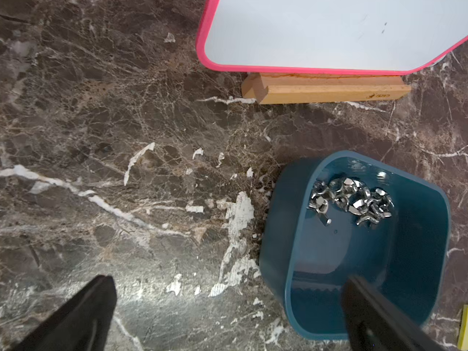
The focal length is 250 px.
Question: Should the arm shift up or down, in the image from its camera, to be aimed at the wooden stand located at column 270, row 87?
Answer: Up.

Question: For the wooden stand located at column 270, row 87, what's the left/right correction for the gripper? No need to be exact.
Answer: Right by 3 cm.

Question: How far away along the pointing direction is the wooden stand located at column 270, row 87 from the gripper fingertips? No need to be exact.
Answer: 13 cm.

